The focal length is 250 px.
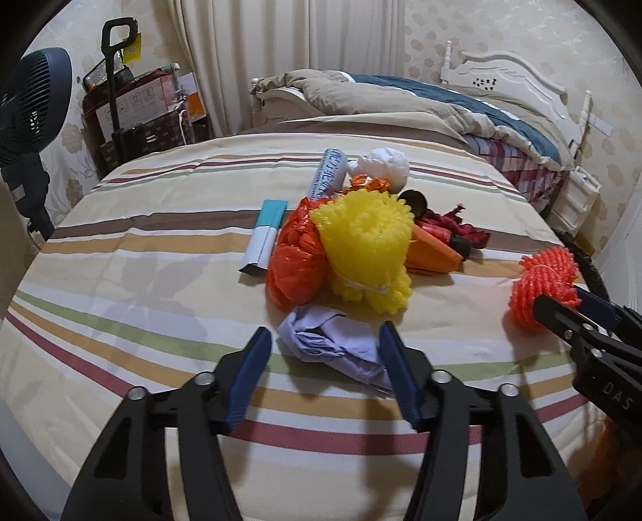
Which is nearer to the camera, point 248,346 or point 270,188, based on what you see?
point 248,346

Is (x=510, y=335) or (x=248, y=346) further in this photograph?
(x=510, y=335)

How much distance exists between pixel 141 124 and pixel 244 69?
127.0cm

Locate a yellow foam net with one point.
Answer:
[365, 240]

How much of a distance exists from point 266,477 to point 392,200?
0.161 m

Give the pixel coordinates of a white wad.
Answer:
(385, 164)

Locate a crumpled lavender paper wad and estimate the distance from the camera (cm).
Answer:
(332, 345), 11.8 cm

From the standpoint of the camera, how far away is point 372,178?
201 mm

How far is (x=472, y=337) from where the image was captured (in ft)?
0.455

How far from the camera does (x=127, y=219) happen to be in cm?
23.1

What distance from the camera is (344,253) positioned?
121mm

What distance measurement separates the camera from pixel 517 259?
7.34 inches

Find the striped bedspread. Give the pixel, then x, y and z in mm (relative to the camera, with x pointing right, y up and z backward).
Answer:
[140,280], at (-156, -10, -169)

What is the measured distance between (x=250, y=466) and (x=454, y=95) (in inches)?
72.52

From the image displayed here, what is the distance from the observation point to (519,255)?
0.622 feet

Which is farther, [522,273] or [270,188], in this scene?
[270,188]

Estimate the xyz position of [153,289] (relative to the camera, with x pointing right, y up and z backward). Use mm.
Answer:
(-135, -17, -163)

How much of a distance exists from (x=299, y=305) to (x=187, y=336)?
3.09 inches

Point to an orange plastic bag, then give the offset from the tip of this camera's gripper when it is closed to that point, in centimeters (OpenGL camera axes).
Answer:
[297, 260], offset (-1.3, 3.9, -0.2)

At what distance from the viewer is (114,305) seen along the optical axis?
0.492 feet

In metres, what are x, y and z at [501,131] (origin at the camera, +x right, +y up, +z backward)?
(0.583, 0.449, -0.548)

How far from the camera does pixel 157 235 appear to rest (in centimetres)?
20.7
